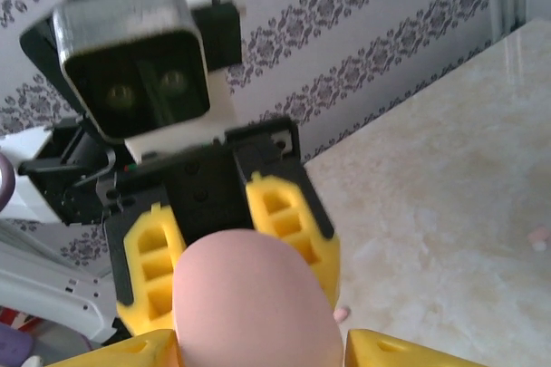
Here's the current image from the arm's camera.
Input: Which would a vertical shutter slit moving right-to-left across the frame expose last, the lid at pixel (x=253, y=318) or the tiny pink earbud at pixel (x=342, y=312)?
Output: The lid
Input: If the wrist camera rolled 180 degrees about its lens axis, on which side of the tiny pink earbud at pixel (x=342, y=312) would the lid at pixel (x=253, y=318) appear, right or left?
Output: Right
